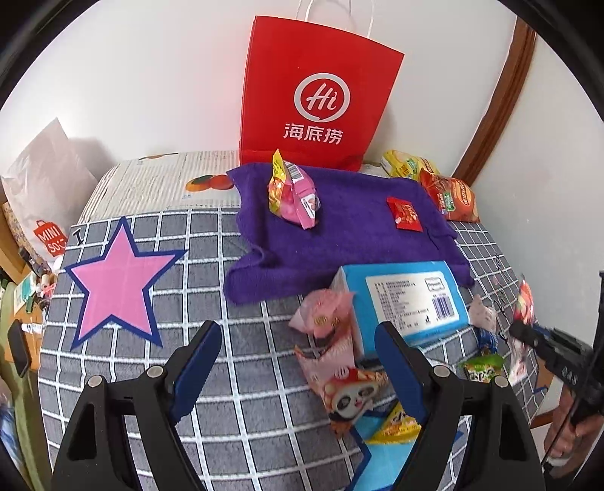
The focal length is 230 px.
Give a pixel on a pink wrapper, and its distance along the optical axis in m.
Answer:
(325, 314), 0.194 m

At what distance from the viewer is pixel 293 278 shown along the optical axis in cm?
23.4

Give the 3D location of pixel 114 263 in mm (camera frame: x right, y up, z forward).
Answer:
(-233, -1, 227)

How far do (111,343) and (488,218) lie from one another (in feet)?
3.050

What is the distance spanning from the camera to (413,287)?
22.2 centimetres

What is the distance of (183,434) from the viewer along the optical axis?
0.147 meters

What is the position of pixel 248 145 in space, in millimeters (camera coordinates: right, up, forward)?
(-79, 188, 331)

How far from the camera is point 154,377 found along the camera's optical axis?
0.062m

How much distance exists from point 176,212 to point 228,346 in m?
0.200

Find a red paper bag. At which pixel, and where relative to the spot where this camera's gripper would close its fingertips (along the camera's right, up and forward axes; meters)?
(317, 94), offset (0.029, 0.278, 0.142)

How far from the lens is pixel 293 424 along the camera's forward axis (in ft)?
0.577

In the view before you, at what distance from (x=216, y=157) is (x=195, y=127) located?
0.079 metres

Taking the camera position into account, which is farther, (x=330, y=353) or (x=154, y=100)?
(x=154, y=100)

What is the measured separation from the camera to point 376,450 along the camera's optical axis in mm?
164

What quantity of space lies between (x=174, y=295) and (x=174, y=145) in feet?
1.097

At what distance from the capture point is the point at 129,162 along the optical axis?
349 millimetres

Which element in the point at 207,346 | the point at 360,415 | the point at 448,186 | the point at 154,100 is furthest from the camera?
the point at 448,186

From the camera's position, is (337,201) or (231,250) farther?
(337,201)

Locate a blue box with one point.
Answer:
(408, 298)

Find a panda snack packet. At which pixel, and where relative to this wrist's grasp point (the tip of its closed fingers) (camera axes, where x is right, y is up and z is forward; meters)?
(351, 389), offset (0.043, -0.066, 0.031)

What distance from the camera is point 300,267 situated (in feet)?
0.915

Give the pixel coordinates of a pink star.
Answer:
(117, 283)
